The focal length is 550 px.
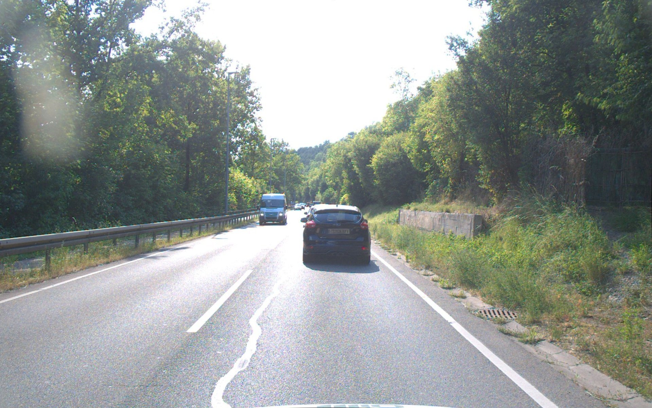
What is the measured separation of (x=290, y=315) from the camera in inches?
302

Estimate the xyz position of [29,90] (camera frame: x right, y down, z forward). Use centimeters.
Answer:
(-1043, -361, 1891)

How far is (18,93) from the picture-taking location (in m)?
18.4

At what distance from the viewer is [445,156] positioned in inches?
1125

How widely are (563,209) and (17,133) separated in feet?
52.6

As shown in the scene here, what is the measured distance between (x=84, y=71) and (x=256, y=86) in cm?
2750

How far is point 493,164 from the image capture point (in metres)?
19.4

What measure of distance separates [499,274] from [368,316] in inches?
116

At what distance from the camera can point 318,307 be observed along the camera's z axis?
26.3 feet

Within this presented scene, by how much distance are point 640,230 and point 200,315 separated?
791 centimetres

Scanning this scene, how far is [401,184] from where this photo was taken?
47376 millimetres

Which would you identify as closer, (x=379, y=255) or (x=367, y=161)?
(x=379, y=255)

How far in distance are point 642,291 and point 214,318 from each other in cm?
618

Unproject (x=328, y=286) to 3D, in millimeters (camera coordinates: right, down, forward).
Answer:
(-46, 1491, 10047)

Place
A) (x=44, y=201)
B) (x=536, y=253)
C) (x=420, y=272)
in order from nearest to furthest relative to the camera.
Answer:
(x=536, y=253), (x=420, y=272), (x=44, y=201)

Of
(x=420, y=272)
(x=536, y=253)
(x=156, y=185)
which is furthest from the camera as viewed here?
(x=156, y=185)

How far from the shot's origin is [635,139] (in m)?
12.8

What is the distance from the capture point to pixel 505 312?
8142 millimetres

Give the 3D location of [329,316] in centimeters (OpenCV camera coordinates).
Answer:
(-3, 150, 747)

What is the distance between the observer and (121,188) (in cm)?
2765

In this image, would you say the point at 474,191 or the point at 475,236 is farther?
the point at 474,191

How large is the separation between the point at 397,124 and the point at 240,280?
4447cm
